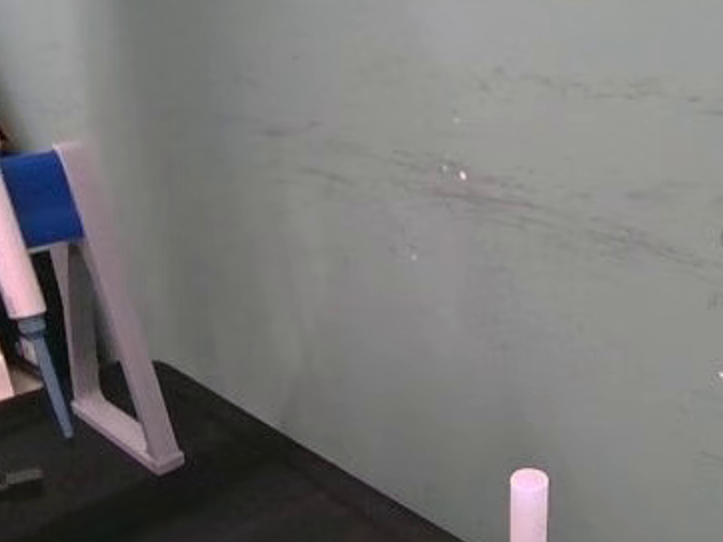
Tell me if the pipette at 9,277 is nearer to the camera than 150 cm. Yes.
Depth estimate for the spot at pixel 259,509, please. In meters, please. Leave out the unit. 0.638
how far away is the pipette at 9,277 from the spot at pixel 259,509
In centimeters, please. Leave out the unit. 25.3
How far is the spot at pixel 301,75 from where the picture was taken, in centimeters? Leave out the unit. 102.9
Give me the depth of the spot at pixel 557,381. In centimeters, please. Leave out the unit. 82.8
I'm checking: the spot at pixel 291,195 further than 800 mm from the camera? Yes.
